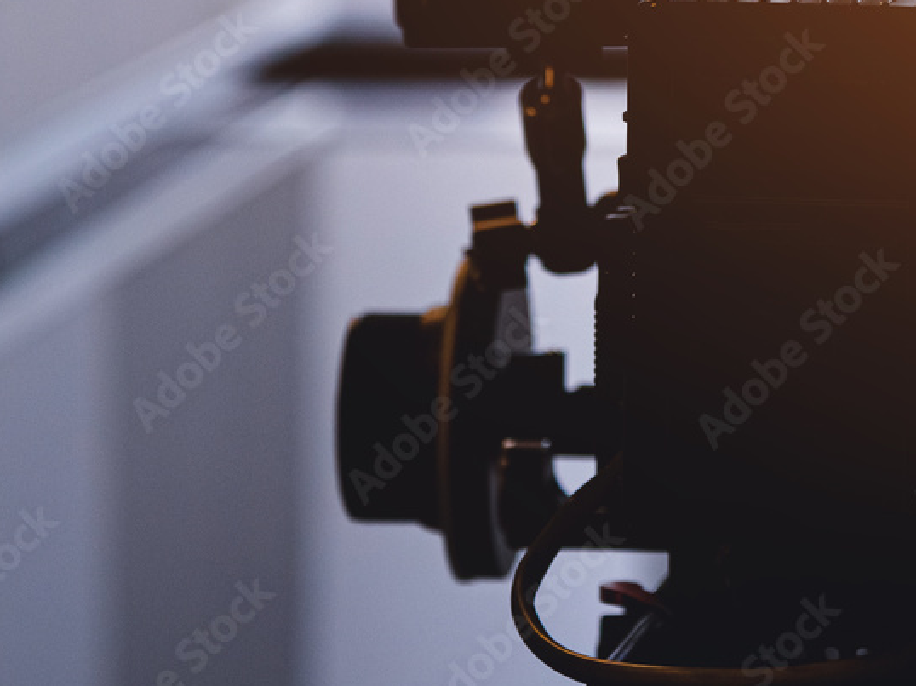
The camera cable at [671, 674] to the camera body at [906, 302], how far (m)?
0.122 meters
